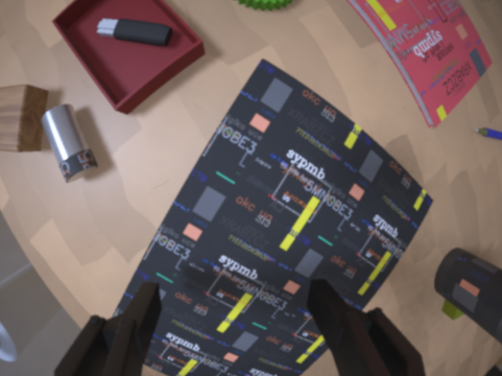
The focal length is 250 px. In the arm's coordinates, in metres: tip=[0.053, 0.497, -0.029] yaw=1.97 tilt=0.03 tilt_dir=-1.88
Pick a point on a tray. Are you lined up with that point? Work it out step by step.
Tray: at (125, 55)
Where the gripper would land: (233, 274)
Gap right in the image ≈ -0.075 m
Gap up in the image ≈ 0.151 m
Image right, in the arm's axes = (cos(yaw), sin(yaw)) = (cos(1.97), sin(1.97)) = (-0.389, 0.921)
Image up, in the arm's axes = (-sin(yaw), cos(yaw)) = (-0.921, -0.389)
Move = gap right × image right + gap up × image up = -0.075 × (-0.389, 0.921) + 0.151 × (-0.921, -0.389) = (-0.110, -0.128) m
Goal = tip + move = (0.053, 0.497) + (-0.110, -0.128) = (-0.057, 0.369) m
Distance to move = √((-0.110)² + (-0.128)²) = 0.169 m
Lined up (within 0.02 m)? 0.169 ≥ 0.02, so no
